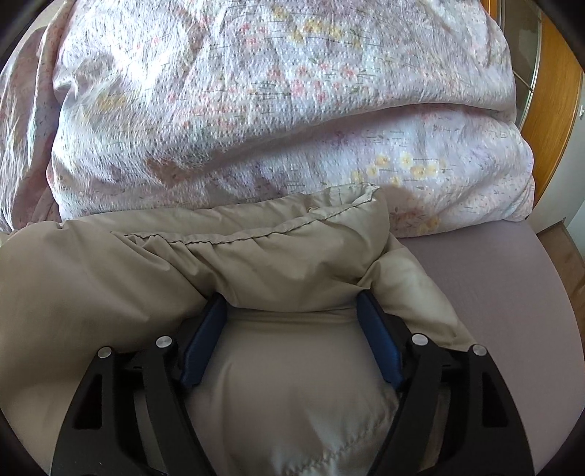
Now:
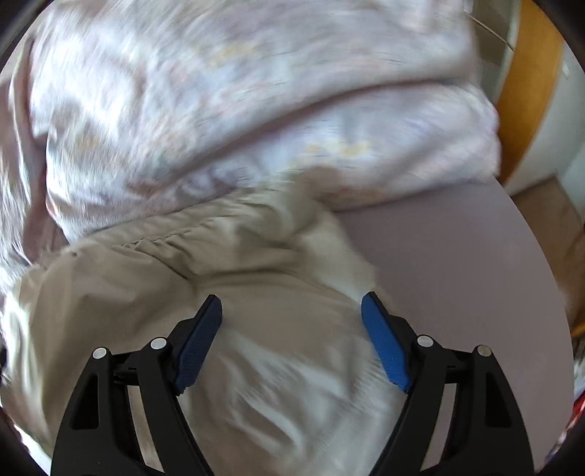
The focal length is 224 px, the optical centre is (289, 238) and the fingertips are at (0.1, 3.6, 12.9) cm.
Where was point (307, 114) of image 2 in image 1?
[379, 120]
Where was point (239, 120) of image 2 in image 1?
[313, 105]
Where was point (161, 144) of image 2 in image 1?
[206, 114]
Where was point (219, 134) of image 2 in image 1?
[285, 117]
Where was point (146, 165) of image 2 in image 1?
[179, 138]
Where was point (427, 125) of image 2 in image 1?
[485, 155]
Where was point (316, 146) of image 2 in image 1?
[384, 158]
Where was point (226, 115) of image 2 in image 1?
[299, 95]
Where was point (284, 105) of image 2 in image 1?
[365, 101]
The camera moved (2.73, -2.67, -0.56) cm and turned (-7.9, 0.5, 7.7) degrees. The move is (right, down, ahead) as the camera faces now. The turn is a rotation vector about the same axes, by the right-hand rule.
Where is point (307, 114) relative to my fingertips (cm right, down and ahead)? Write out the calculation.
In image 1: (379, 120)
Lens distortion: too large to triangulate
Depth by eye ≈ 13.8 cm
Right of the camera ≈ 1.3 cm
Down from the camera ≈ -8.7 cm
From the fingertips = (right, down, depth) - fingertips = (1.3, -8.7, 13.8) - (0.1, 3.6, 12.9) = (1.2, -12.3, 0.9) cm
Would the fingertips close on that exact spot? no
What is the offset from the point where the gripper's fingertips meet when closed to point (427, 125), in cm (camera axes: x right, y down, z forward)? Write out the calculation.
In image 1: (485, 155)
Lens distortion: too large to triangulate
Depth by eye ≈ 14.2 cm
Right of the camera ≈ 11.4 cm
Down from the camera ≈ -9.4 cm
From the fingertips = (right, down, depth) - fingertips = (11.4, -9.4, 14.2) - (0.1, 3.6, 12.9) = (11.3, -13.0, 1.3) cm
Would the fingertips close on that exact spot? no
